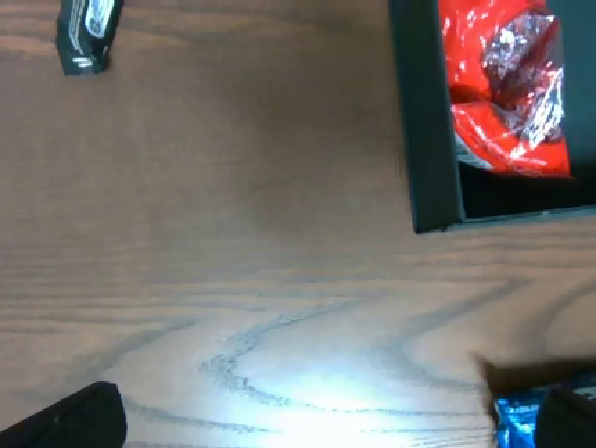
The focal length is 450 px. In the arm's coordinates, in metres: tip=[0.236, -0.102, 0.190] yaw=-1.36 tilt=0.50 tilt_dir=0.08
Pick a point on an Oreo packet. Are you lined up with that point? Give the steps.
Oreo packet: pixel (81, 49)
Going straight down, the gripper lands at: (303, 314)
Gap right in the image ~ -0.138 m
Gap up in the image ~ 0.162 m
Image right, in the arm's axes = (cos(yaw), sin(yaw)) = (cos(-1.36), sin(-1.36)) = (0.209, -0.978)
Image up, in the arm's axes = (-sin(yaw), cos(yaw)) = (0.978, 0.209)
Move = gap right * image right + gap up * image up = -0.138 * (0.209, -0.978) + 0.162 * (0.978, 0.209) = (0.130, 0.169) m
Target = tip + move = (0.236, -0.102) + (0.130, 0.169) = (0.366, 0.067) m
Length of the move = sqrt(0.130**2 + 0.169**2) = 0.213 m
Lined up (within 0.02 m)? 0.213 >= 0.02, so no
